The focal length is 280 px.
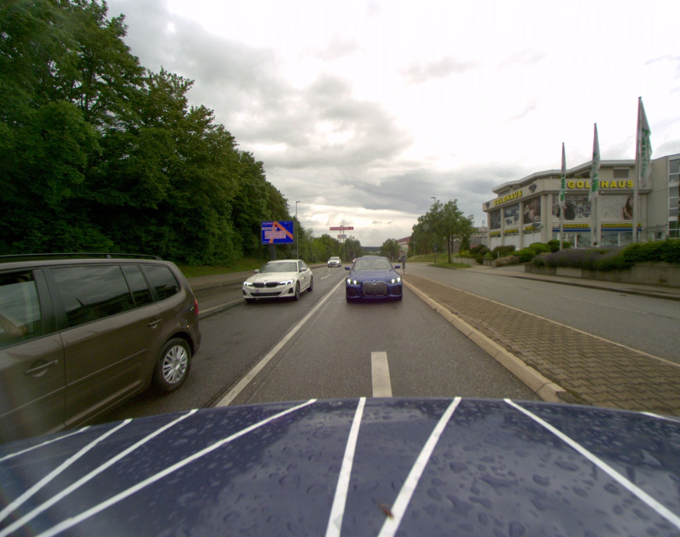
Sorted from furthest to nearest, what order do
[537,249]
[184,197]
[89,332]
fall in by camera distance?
[537,249] → [184,197] → [89,332]

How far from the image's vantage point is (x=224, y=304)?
35.2 feet

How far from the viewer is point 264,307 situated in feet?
31.5

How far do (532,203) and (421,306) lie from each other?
3751 cm

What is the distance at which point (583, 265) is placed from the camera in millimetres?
14273

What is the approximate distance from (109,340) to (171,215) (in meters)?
22.5

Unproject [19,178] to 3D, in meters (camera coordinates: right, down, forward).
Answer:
(-15.78, -4.52, 15.25)

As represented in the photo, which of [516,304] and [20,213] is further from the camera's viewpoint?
[20,213]

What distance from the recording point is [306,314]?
8119 millimetres

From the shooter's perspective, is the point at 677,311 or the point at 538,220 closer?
the point at 677,311

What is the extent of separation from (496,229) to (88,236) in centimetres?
5049

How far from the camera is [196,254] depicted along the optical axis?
26.5 metres

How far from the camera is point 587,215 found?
3242cm

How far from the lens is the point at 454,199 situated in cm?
3542

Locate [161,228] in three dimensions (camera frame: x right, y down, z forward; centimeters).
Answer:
(-1383, -323, 2335)

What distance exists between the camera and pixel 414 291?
10.9 m

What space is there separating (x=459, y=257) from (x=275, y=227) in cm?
3372

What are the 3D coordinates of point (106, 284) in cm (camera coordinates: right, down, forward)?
(-223, 15, 293)

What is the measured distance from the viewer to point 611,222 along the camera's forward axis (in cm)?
3212

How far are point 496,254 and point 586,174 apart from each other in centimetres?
1591

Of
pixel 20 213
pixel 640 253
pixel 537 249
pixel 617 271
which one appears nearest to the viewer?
pixel 640 253

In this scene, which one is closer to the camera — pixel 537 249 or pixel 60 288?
pixel 60 288

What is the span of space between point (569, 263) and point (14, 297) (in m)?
20.5
